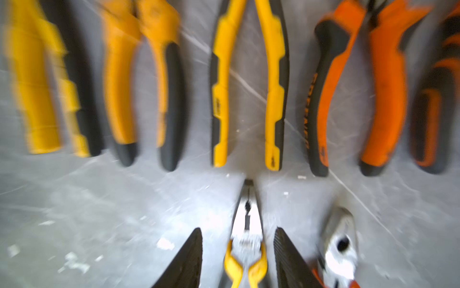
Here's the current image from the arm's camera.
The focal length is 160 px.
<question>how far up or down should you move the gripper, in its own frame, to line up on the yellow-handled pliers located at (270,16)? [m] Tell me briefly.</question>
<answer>Go 0.108 m up.</answer>
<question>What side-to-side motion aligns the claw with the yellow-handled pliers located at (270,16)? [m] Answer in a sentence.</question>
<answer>The lateral shift required before the jaws line up with the yellow-handled pliers located at (270,16) is 0.020 m to the right.</answer>
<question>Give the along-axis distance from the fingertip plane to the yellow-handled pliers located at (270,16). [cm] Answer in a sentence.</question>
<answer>Along where the gripper points, the separation between its tips and the yellow-handled pliers located at (270,16) is 5.4 cm.</answer>
